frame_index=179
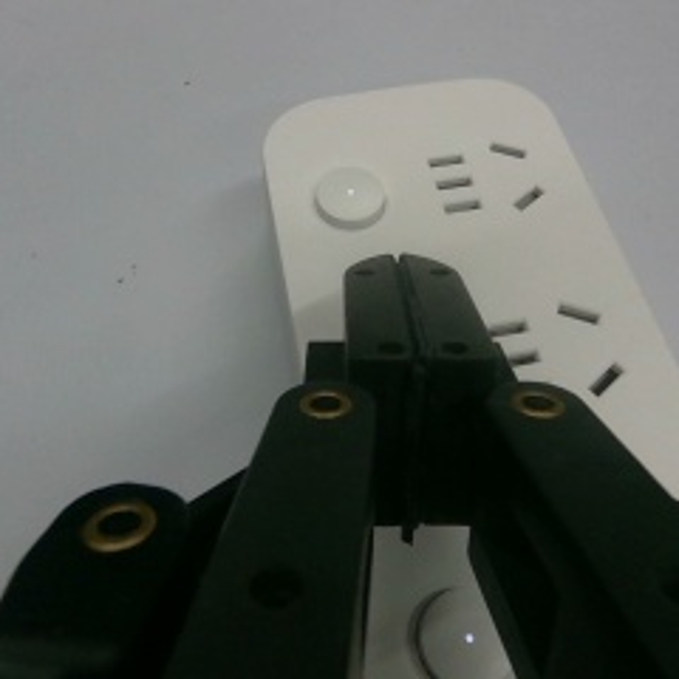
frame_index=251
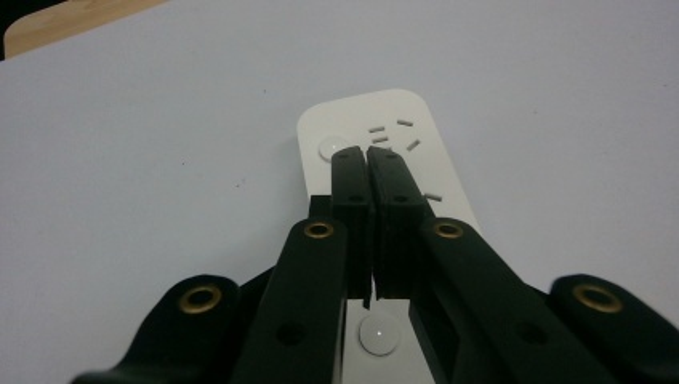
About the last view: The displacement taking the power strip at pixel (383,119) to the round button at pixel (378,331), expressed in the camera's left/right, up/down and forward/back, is 0 in left, 3 in down and 2 in back.
